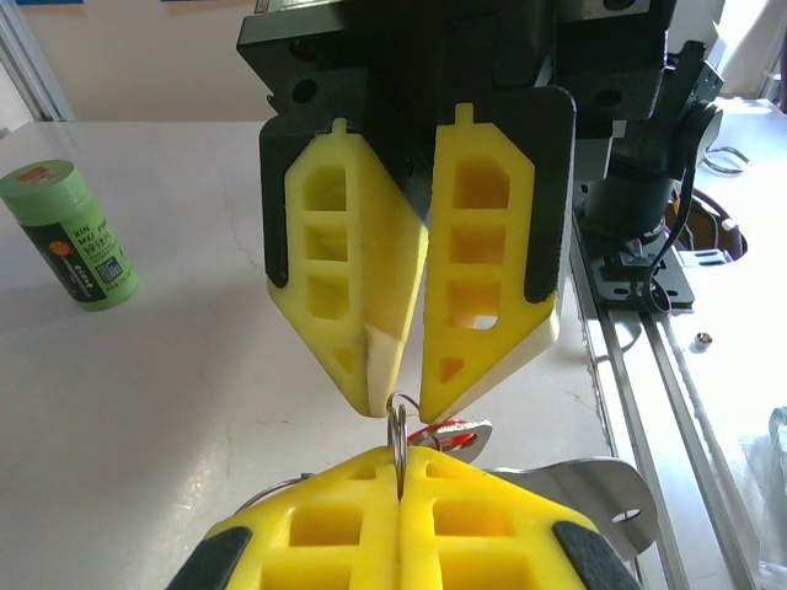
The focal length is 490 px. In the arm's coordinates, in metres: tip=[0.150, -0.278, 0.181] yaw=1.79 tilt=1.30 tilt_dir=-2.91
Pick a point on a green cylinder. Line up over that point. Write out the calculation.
Green cylinder: at (47, 196)
Spot straight below the gripper: below the picture
Gap right in the picture: about -0.237 m
Gap up in the picture: about 0.233 m
Picture right, in the arm's axes = (cos(yaw), sin(yaw)) = (cos(1.79), sin(1.79)) = (-0.217, 0.976)
Picture up, in the arm's axes = (-sin(yaw), cos(yaw)) = (-0.976, -0.217)
Move = gap right * picture right + gap up * picture up = -0.237 * (-0.217, 0.976) + 0.233 * (-0.976, -0.217) = (-0.176, -0.282) m
Goal = tip + move = (0.150, -0.278) + (-0.176, -0.282) = (-0.026, -0.560) m
Length of the move = sqrt((-0.176)^2 + (-0.282)^2) = 0.332 m
Lined up already (within 0.02 m)? 0.332 >= 0.02, so no
